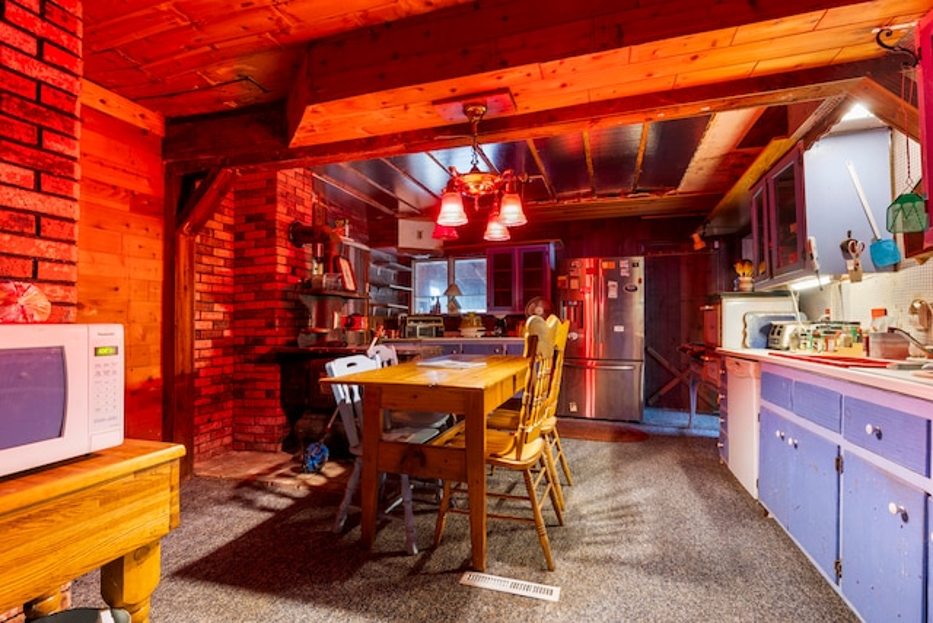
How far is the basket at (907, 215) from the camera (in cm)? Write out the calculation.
Endpoints: (886, 215), (927, 216)
Actual size ≈ 16.8 cm
Apparent size = √((927 - 886)² + (216 - 215)²) = 41 px
Focal length ≈ 440 px
Depth = focal length × actual size / apparent size = 440 × 16.8 / 41 = 180.3 cm
